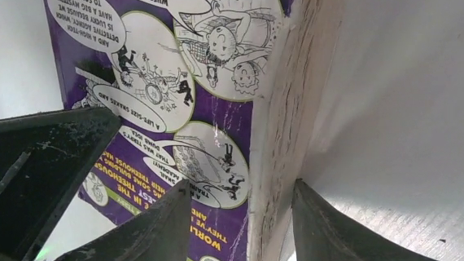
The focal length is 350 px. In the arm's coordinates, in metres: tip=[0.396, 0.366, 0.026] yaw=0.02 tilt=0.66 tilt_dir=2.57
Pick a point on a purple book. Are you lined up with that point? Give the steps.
Purple book: pixel (169, 24)
Spot straight below the gripper: (241, 186)
Offset right in the picture ≈ -0.023 m
Offset up in the picture ≈ 0.065 m
Picture right, in the arm's axes = (cos(yaw), sin(yaw)) = (cos(0.02), sin(0.02)) = (1.000, 0.020)
Picture up, in the arm's axes = (-sin(yaw), cos(yaw)) = (-0.020, 1.000)
Move = offset right × picture right + offset up × picture up = -0.023 × (1.000, 0.020) + 0.065 × (-0.020, 1.000) = (-0.024, 0.065) m
Goal = tip + move = (0.396, 0.366) + (-0.024, 0.065) = (0.372, 0.431) m
Length of the move = √((-0.024)² + 0.065²) = 0.069 m
Lined up (within 0.02 m)? 0.069 ≥ 0.02, so no
